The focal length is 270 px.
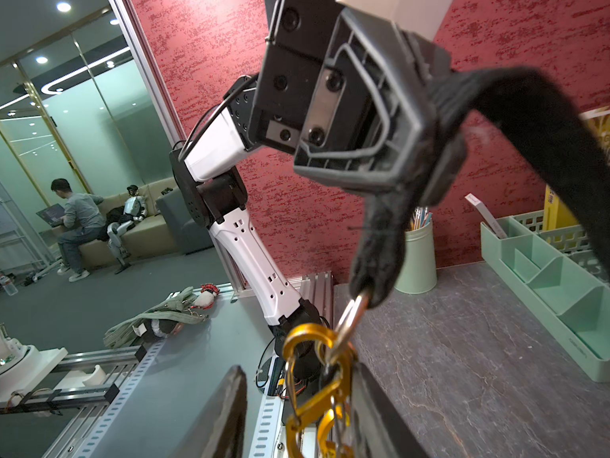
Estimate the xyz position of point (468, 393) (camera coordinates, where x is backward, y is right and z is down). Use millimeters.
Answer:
(-430, 254, 239)

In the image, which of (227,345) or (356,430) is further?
(227,345)

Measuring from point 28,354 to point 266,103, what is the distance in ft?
3.261

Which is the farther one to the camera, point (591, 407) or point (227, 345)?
point (227, 345)

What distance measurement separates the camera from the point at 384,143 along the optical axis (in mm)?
70

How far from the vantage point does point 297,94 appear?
126 mm

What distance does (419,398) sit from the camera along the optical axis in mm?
443

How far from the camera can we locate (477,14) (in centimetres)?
53.2

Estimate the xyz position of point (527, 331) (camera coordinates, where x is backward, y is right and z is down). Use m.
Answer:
(-0.492, 0.392, 0.170)

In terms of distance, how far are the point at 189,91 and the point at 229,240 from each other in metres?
0.420

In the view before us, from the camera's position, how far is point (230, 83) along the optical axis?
62.6cm

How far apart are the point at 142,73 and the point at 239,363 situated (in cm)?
67.0

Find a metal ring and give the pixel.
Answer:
[350,320]

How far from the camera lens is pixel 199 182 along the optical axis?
422 millimetres

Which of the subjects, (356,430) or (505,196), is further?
(505,196)

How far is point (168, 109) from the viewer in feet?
2.129

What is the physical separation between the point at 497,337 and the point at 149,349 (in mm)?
818

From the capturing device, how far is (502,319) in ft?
1.725
